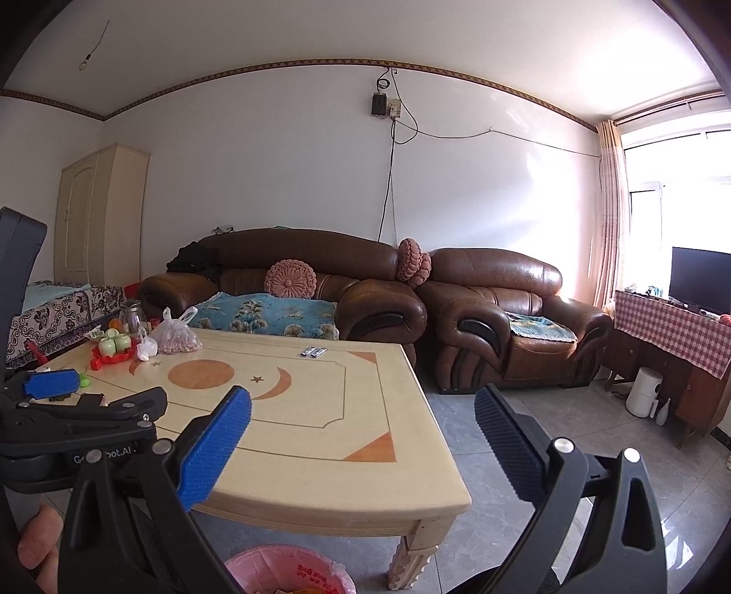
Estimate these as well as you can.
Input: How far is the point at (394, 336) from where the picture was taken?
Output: 1482mm
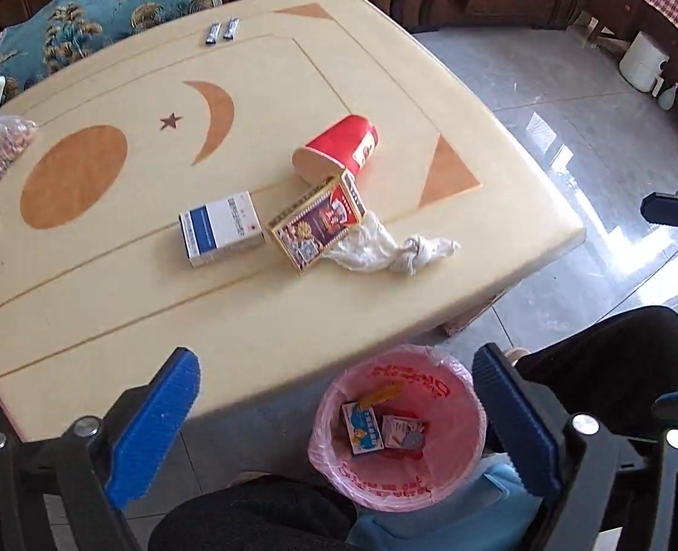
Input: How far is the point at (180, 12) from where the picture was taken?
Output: 847mm
